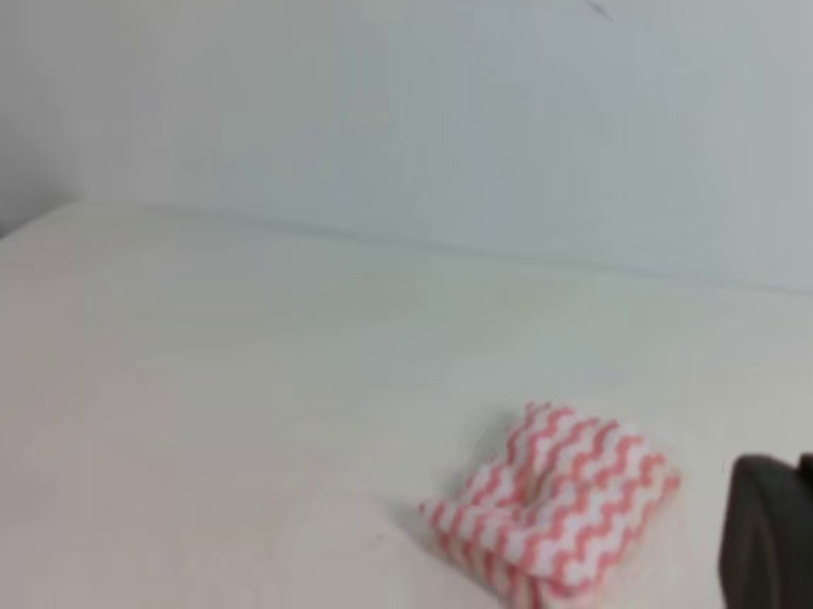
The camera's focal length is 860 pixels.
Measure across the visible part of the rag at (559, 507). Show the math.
Physical span ≈ 8.8 cm
Edge pixels: (491, 456), (625, 558)
Span in pixels = √((625 - 491)² + (558 - 456)²) = 168 px
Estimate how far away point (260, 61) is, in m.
0.65
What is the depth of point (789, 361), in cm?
52.3
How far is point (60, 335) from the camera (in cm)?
59.2
